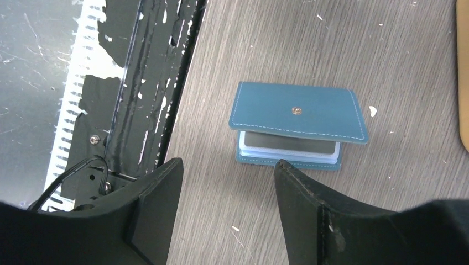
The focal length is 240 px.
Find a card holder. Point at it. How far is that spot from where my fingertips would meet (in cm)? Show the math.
Where the fingertips would meet: at (226, 164), depth ≈ 14.9 cm
Card holder: at (295, 112), depth ≈ 19.3 cm
Ahead = object depth − fingertip depth = 19.3 − 14.9 = 4.4 cm
Right of the fingertips ≈ 5.4 cm
Down from the fingertips ≈ -3.6 cm
Straight-line distance = √(ahead² + right² + down²) = √(4.4² + 5.4² + (-3.6)²) = 7.8 cm
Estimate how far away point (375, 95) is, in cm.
23.2
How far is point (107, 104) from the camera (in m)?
0.265
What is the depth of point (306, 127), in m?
0.180
